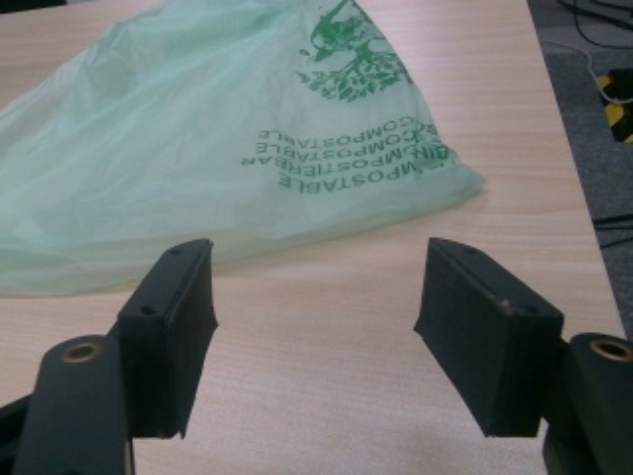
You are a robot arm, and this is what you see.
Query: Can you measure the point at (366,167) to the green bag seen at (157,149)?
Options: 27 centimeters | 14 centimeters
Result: 14 centimeters
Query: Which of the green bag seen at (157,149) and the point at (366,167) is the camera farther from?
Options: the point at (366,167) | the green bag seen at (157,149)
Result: the green bag seen at (157,149)
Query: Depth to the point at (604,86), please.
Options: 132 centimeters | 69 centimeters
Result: 132 centimeters
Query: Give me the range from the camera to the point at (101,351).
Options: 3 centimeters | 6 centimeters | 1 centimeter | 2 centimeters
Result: 6 centimeters
